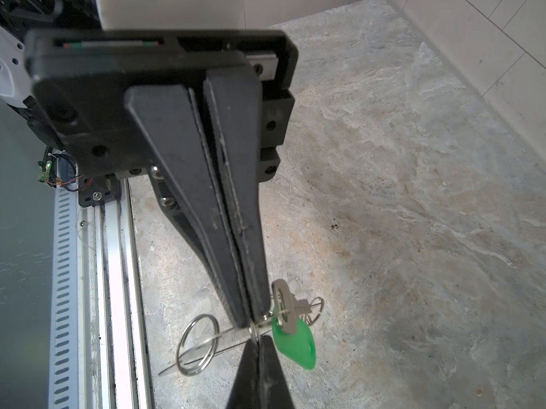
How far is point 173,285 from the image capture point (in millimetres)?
340

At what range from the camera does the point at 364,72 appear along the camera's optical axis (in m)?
0.543

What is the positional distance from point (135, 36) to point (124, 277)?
1.193 ft

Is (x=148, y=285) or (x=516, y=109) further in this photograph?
(x=516, y=109)

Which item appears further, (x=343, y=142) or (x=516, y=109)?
(x=516, y=109)

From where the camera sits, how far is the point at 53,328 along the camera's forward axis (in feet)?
0.986

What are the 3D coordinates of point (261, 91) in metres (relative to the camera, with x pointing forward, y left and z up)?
(0.082, 0.005, 0.036)

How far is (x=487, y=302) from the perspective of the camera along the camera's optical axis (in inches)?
13.68

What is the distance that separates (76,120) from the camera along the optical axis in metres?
0.076

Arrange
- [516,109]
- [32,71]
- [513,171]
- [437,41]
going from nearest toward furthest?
[32,71]
[513,171]
[516,109]
[437,41]

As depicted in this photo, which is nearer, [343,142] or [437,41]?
[343,142]

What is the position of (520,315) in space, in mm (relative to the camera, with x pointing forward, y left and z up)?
(343, -344, -146)

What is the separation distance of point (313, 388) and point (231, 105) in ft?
1.123

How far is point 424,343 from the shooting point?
321 millimetres

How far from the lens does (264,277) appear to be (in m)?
0.070

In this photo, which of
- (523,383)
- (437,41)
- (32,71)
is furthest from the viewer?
(437,41)

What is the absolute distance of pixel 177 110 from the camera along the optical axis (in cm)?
7.2

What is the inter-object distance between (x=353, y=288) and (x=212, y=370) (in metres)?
0.229

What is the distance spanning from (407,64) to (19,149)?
83.6 cm

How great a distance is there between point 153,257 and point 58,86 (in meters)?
0.339

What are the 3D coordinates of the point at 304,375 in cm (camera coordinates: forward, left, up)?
(29.8, -4.2, -21.5)

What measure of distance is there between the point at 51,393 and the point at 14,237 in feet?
0.829

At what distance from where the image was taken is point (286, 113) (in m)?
0.124
